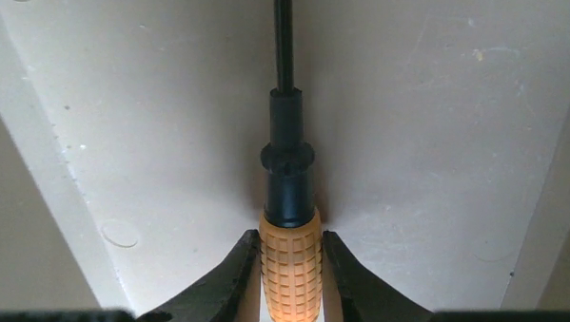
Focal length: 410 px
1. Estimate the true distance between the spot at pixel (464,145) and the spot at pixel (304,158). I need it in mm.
approximately 53mm
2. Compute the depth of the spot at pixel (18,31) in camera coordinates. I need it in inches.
approximately 5.1in
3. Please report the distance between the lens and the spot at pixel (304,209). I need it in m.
approximately 0.124m
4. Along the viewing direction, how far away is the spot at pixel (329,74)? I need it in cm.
approximately 12.3cm
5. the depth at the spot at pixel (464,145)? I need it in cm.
approximately 12.9cm
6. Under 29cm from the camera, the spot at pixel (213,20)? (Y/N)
Y
